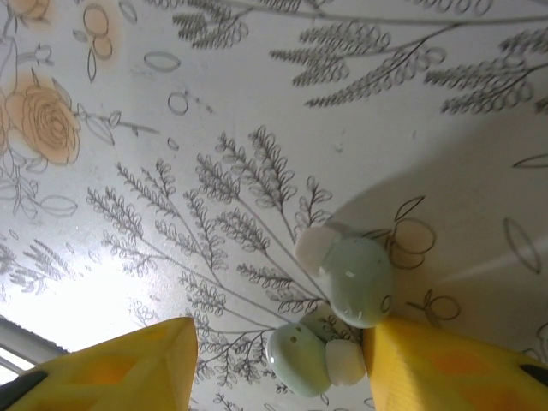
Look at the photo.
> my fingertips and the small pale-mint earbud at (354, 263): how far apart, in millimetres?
Approximately 33 millimetres.
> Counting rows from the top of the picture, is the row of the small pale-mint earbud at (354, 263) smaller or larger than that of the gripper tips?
Smaller.
